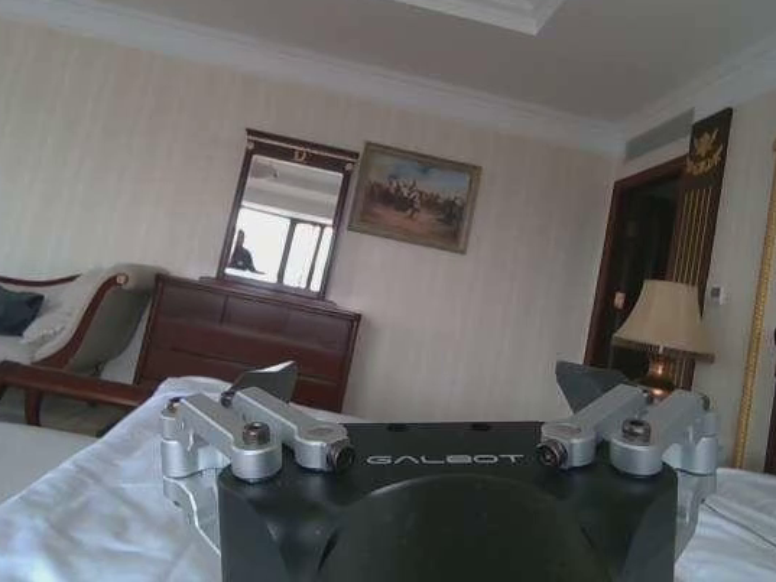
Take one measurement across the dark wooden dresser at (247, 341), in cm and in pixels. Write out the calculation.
Physical span ≈ 113.9 cm
Endpoints: (147, 328), (352, 356)
Span in the image = √((352 - 147)² + (356 - 328)²) = 207 px
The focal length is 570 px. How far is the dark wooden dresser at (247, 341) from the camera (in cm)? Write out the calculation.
Depth = focal length · physical span / span in the image = 570 · 113.9 / 207 = 313.6 cm
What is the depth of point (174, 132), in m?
3.700
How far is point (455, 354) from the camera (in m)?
3.775
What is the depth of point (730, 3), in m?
2.407
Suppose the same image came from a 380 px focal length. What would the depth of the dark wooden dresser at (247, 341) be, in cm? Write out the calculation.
Depth = focal length · physical span / span in the image = 380 · 113.9 / 207 = 209.1 cm
